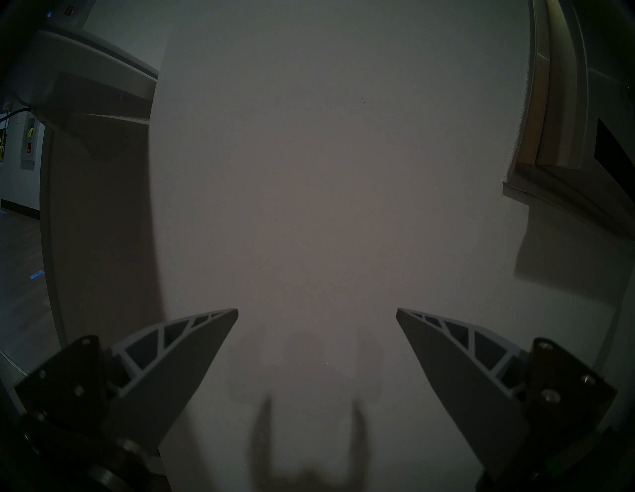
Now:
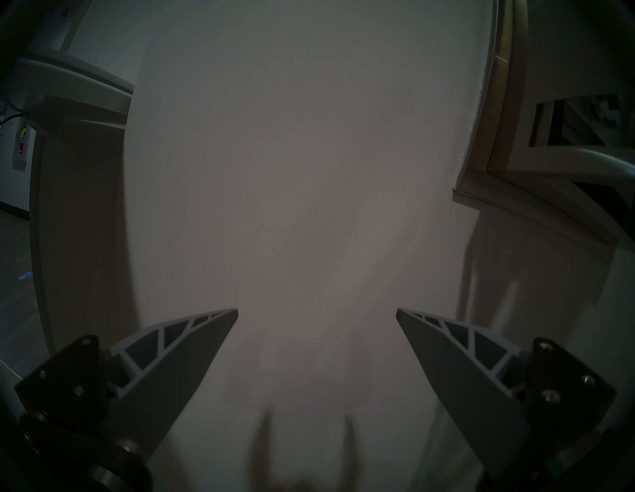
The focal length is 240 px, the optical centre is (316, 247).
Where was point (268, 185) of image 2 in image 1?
[311, 178]
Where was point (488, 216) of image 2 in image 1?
[535, 211]
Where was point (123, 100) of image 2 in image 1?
[148, 84]
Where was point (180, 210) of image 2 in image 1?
[214, 206]
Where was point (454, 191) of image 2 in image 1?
[504, 184]
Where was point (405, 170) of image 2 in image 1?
[458, 161]
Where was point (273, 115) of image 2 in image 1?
[318, 100]
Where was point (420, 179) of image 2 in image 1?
[472, 170]
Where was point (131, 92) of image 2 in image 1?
[156, 77]
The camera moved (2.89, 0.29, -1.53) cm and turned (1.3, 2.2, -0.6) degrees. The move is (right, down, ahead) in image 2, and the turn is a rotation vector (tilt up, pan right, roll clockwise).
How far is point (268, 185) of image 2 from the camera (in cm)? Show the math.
Match in image 1: (311, 178)
Lens distortion: small
With the camera's turn undone = (311, 178) rotated by (-1.3, -2.2, 0.6) degrees = (303, 184)
Shift in x = 303 - 268 = 35 px
Pixels from centre = 303 - 316 = -13 px
Depth = (focal length × move right - pixels from centre × move ahead) / shift = (240 × 2.89 - (-13) × (-1.53)) / 35 = (693.6 - 19.89) / 35 = 673.71 / 35 = 19.2 cm
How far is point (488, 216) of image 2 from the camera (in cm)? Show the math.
Match in image 1: (535, 211)
Lens distortion: too large to triangulate
Estimated depth ≈ 21.6 cm
